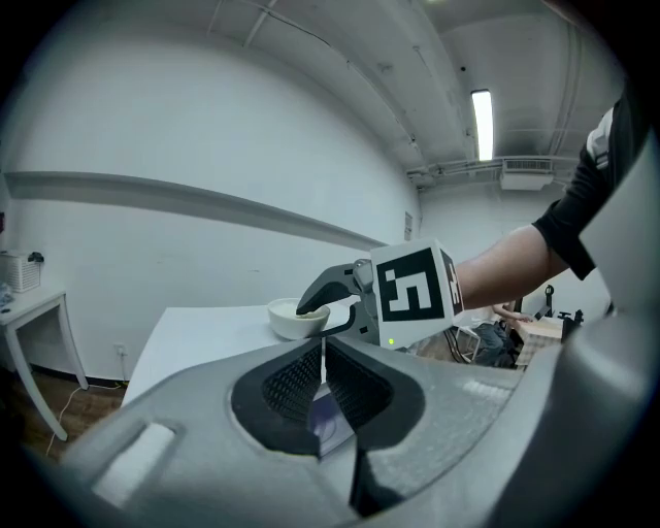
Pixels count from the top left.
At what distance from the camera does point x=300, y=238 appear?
~1.41 m
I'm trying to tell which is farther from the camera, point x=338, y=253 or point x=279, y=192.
point x=338, y=253
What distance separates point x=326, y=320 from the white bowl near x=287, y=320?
~0.06 m
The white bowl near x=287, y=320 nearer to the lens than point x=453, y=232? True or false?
true
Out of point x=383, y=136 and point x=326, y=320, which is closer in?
point x=326, y=320
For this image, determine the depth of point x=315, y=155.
~1.25 m
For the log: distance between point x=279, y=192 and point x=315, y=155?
~0.54 m
